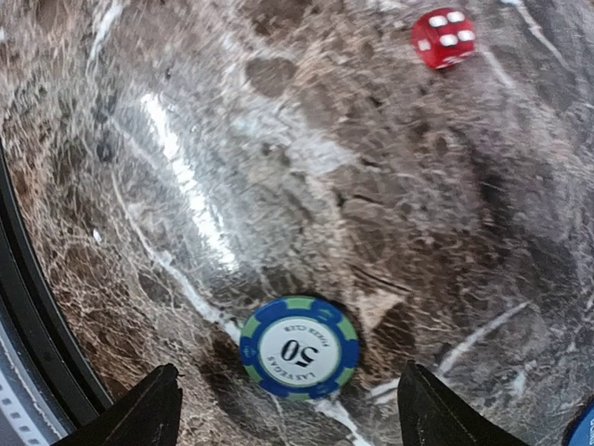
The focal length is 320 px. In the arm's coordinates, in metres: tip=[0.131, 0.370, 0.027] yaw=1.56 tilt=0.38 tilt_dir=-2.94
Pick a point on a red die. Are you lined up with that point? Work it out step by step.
Red die: pixel (444, 37)
Going straight down, the gripper lands at: (291, 374)
Gap right in the image ≈ 0.048 m
Gap up in the image ≈ 0.108 m
Image right, in the arm's axes = (cos(yaw), sin(yaw)) = (cos(1.56), sin(1.56)) = (0.011, 1.000)
Image up, in the arm's axes = (-sin(yaw), cos(yaw)) = (-1.000, 0.011)
Move = gap right * image right + gap up * image up = 0.048 * (0.011, 1.000) + 0.108 * (-1.000, 0.011) = (-0.107, 0.049) m
Target = tip + move = (0.131, 0.370) + (-0.107, 0.049) = (0.024, 0.419) m
Length of the move = sqrt((-0.107)^2 + 0.049^2) = 0.118 m
Lined up (within 0.02 m)? 0.118 >= 0.02, so no
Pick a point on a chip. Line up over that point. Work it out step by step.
Chip: pixel (298, 344)
Going straight down, the gripper lands at: (291, 374)
Gap right in the image ≈ 0.003 m
Gap up in the image ≈ 0.012 m
Image right, in the arm's axes = (cos(yaw), sin(yaw)) = (cos(1.56), sin(1.56)) = (0.011, 1.000)
Image up, in the arm's axes = (-sin(yaw), cos(yaw)) = (-1.000, 0.011)
Move = gap right * image right + gap up * image up = 0.003 * (0.011, 1.000) + 0.012 * (-1.000, 0.011) = (-0.012, 0.003) m
Target = tip + move = (0.131, 0.370) + (-0.012, 0.003) = (0.119, 0.373) m
Length of the move = sqrt((-0.012)^2 + 0.003^2) = 0.012 m
Already lined up (within 0.02 m)? 0.012 < 0.02, so yes
